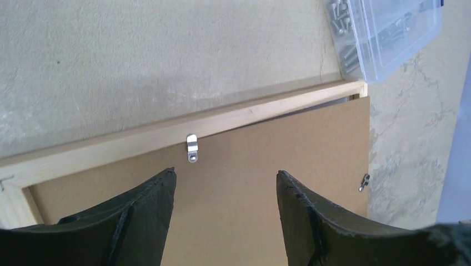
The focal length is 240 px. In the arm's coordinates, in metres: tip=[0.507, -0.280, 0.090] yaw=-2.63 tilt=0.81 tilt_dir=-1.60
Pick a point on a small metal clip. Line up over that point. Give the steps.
Small metal clip: pixel (191, 148)
Spot straight below the gripper: (198, 155)
Offset right in the picture ≈ -0.006 m
Offset up in the picture ≈ 0.007 m
Picture right, in the arm's axes = (cos(yaw), sin(yaw)) = (cos(-2.63), sin(-2.63)) = (-0.872, -0.490)
Picture up, in the arm's axes = (-sin(yaw), cos(yaw)) = (0.490, -0.872)
Move = offset right · picture right + offset up · picture up = -0.006 · (-0.872, -0.490) + 0.007 · (0.490, -0.872) = (0.009, -0.003) m
Goal = tip + move = (0.507, -0.280) + (0.009, -0.003) = (0.516, -0.283) m
Length of the move = √(0.009² + (-0.003)²) = 0.009 m
Already lined up (within 0.02 m)? 0.009 < 0.02, so yes
